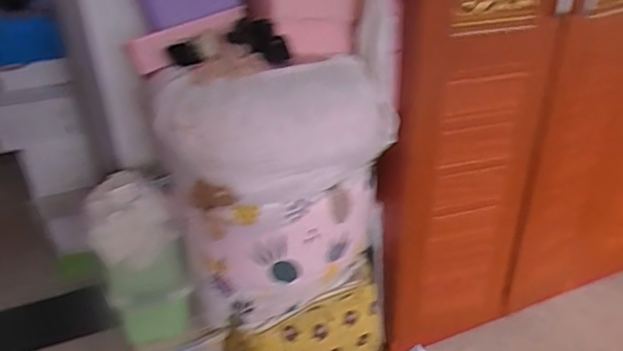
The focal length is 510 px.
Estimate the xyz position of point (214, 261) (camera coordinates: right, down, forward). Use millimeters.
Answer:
(-230, 203, 1217)

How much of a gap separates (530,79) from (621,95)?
377 millimetres

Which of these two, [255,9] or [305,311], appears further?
[305,311]

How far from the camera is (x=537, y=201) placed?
4.866 feet

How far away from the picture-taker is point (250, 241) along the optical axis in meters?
1.16

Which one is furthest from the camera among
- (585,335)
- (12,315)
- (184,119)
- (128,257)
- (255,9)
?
(12,315)

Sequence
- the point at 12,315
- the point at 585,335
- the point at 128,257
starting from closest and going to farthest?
the point at 128,257, the point at 585,335, the point at 12,315

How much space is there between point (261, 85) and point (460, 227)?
0.69 m

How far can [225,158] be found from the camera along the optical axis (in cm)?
113.8

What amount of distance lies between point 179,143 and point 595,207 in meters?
1.28

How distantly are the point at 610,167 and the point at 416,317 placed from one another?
28.77 inches

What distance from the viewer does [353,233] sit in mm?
1296

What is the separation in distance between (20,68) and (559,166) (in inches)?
64.41

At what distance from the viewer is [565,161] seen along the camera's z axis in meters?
1.44

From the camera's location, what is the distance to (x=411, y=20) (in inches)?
42.82

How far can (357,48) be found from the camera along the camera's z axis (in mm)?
1180

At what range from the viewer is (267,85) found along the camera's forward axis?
3.563ft

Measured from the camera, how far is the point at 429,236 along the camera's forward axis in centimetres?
140.6

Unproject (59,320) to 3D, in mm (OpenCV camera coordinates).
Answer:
(-919, 528, 1873)

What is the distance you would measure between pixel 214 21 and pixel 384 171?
545 mm

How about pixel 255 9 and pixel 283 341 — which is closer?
pixel 255 9

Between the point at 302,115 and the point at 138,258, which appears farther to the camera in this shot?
the point at 138,258

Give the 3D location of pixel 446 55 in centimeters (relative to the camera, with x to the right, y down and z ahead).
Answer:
(29.7, -26.4, 112.9)
